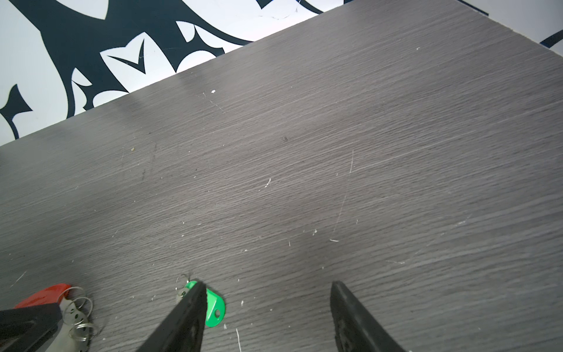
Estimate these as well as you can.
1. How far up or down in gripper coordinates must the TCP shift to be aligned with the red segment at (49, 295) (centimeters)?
12.4 centimeters down
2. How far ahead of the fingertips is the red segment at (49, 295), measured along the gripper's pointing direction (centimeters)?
8.4 centimeters
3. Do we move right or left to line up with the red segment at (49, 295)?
Left
